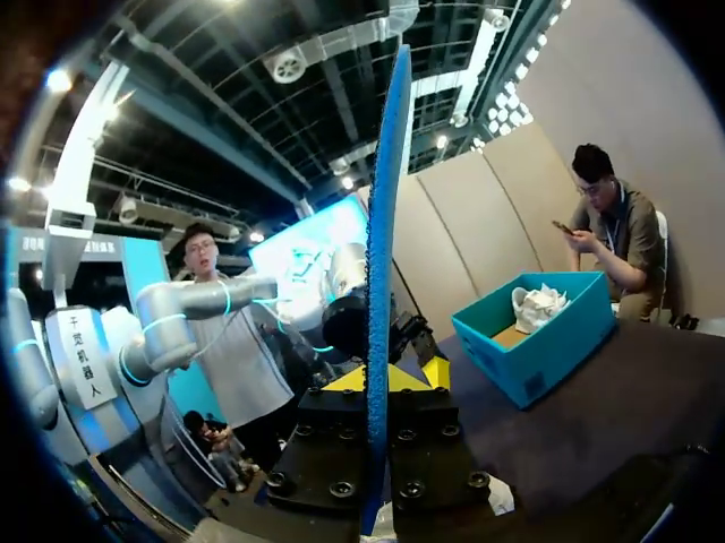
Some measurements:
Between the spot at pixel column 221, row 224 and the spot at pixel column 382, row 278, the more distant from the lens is the spot at pixel column 221, row 224.
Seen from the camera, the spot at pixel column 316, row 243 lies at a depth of 187 cm.
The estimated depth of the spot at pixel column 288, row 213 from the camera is 624 cm.
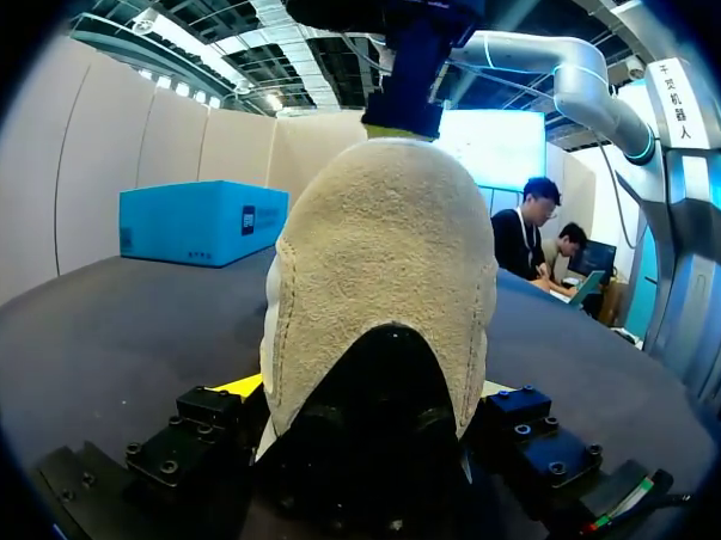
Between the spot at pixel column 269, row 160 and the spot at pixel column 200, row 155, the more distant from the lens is the spot at pixel column 269, row 160.
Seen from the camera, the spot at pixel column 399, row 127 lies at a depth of 8 cm.
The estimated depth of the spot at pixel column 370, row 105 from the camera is 8 cm.
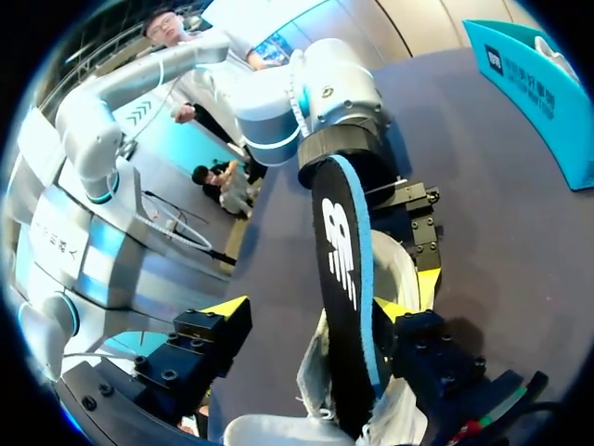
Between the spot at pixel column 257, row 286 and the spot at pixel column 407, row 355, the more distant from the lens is the spot at pixel column 257, row 286.
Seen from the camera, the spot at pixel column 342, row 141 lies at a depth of 12 cm.
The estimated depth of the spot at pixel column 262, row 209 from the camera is 46 cm.
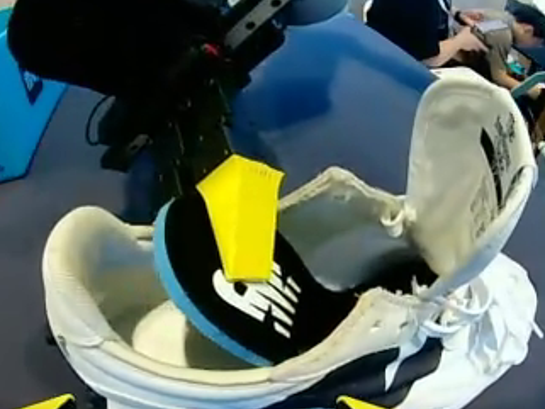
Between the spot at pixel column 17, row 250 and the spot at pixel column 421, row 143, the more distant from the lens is the spot at pixel column 17, row 250.
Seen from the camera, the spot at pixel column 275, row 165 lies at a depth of 34 cm.
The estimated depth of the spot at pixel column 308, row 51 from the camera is 60 cm.
